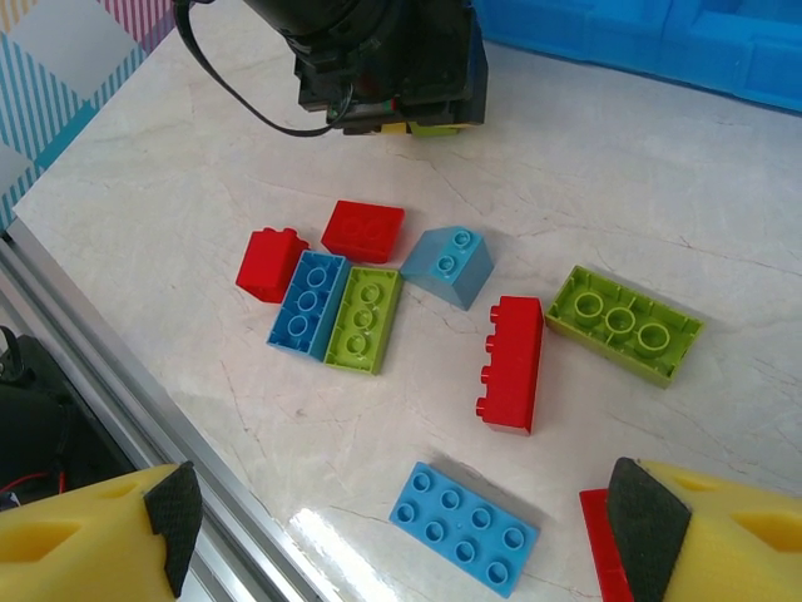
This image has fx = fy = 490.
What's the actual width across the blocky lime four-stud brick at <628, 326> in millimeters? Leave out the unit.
34
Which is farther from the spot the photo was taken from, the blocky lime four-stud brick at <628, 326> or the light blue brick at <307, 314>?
light blue brick
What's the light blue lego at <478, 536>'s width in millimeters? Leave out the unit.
31
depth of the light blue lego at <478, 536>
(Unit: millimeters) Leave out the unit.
221
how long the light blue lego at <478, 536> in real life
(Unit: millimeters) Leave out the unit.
63
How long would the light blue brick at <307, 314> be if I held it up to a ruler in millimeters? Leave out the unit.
62
